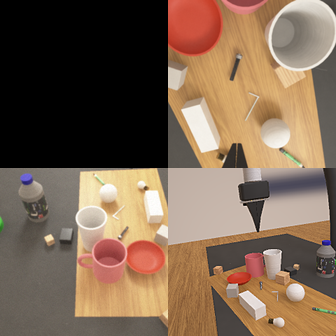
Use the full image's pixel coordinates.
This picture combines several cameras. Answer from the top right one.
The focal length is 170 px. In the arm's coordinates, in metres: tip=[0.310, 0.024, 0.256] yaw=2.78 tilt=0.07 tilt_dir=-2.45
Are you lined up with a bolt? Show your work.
Bolt: at (235, 66)
Going straight down, the gripper lands at: (238, 68)
Error right in the image ≈ -0.005 m
Error up in the image ≈ 0.007 m
Image right, in the arm's axes = (cos(yaw), sin(yaw)) = (cos(2.78), sin(2.78)) = (-0.935, 0.354)
Image up, in the arm's axes = (-sin(yaw), cos(yaw)) = (-0.354, -0.935)
Move = error right × image right + error up × image up = -0.005 × (-0.935, 0.354) + 0.007 × (-0.354, -0.935) = (0.002, -0.008) m
Goal = tip + move = (0.310, 0.024) + (0.002, -0.008) = (0.312, 0.016) m
Length of the move = √(0.002² + (-0.008)²) = 0.008 m
Lined up (within 0.02 m)? 0.008 < 0.02, so yes
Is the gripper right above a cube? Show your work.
Cube: at (171, 74)
Going straight down, the gripper lands at: (238, 68)
Error right in the image ≈ -0.108 m
Error up in the image ≈ -0.001 m
Image right, in the arm's axes = (cos(yaw), sin(yaw)) = (cos(2.78), sin(2.78)) = (-0.935, 0.354)
Image up, in the arm's axes = (-sin(yaw), cos(yaw)) = (-0.354, -0.935)
Move = error right × image right + error up × image up = -0.108 × (-0.935, 0.354) + (-0.001) × (-0.354, -0.935) = (0.101, -0.037) m
Goal = tip + move = (0.310, 0.024) + (0.101, -0.037) = (0.411, -0.013) m
Length of the move = √(0.101² + (-0.037)²) = 0.108 m
Lined up (within 0.02 m)? 0.108 ≥ 0.02, so no
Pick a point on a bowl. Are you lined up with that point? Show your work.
Bowl: at (189, 25)
Going straight down, the gripper lands at: (238, 68)
Error right in the image ≈ -0.079 m
Error up in the image ≈ 0.073 m
Image right, in the arm's axes = (cos(yaw), sin(yaw)) = (cos(2.78), sin(2.78)) = (-0.935, 0.354)
Image up, in the arm's axes = (-sin(yaw), cos(yaw)) = (-0.354, -0.935)
Move = error right × image right + error up × image up = -0.079 × (-0.935, 0.354) + 0.073 × (-0.354, -0.935) = (0.048, -0.096) m
Goal = tip + move = (0.310, 0.024) + (0.048, -0.096) = (0.358, -0.072) m
Length of the move = √(0.048² + (-0.096)²) = 0.107 m
Lined up (within 0.02 m)? 0.107 ≥ 0.02, so no
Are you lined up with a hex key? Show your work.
Hex key: at (253, 104)
Going straight down, the gripper lands at: (238, 68)
Error right in the image ≈ 0.028 m
Error up in the image ≈ -0.071 m
Image right, in the arm's axes = (cos(yaw), sin(yaw)) = (cos(2.78), sin(2.78)) = (-0.935, 0.354)
Image up, in the arm's axes = (-sin(yaw), cos(yaw)) = (-0.354, -0.935)
Move = error right × image right + error up × image up = 0.028 × (-0.935, 0.354) + (-0.071) × (-0.354, -0.935) = (-0.001, 0.076) m
Goal = tip + move = (0.310, 0.024) + (-0.001, 0.076) = (0.309, 0.100) m
Length of the move = √((-0.001)² + 0.076²) = 0.076 m
Lined up (within 0.02 m)? 0.076 ≥ 0.02, so no
